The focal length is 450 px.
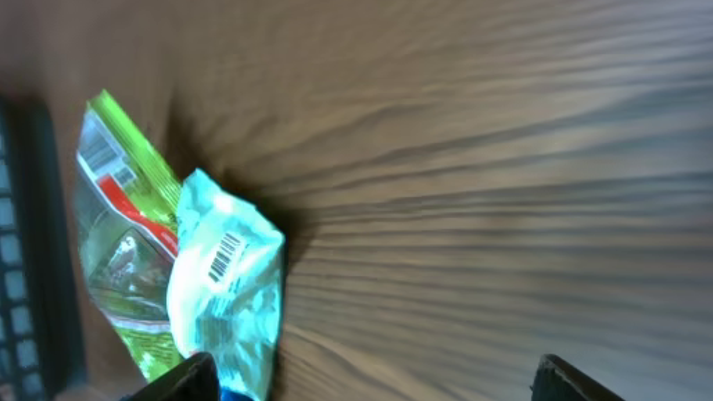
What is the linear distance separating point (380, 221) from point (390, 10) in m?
0.092

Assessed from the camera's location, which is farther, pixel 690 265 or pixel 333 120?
pixel 333 120

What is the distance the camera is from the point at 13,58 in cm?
54.1

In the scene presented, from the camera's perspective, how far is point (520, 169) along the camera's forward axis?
16.3cm

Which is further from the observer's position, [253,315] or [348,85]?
[253,315]

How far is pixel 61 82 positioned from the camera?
449 mm

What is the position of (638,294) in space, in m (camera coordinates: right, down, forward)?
(0.092, 0.031, 0.141)

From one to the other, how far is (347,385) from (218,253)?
0.096 m

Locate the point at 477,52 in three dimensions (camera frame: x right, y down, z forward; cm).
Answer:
(4.6, -5.6, 16.8)

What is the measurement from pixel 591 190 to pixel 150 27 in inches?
12.18

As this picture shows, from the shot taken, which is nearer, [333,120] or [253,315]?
[333,120]

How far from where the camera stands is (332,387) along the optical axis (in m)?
0.244

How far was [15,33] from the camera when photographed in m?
0.521

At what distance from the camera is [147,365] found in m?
0.327

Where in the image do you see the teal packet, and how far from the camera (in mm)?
(224, 285), 234 mm

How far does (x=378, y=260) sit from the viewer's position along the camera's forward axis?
0.212m

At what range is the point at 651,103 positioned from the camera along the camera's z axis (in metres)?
0.134

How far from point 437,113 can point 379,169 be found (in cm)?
3.9
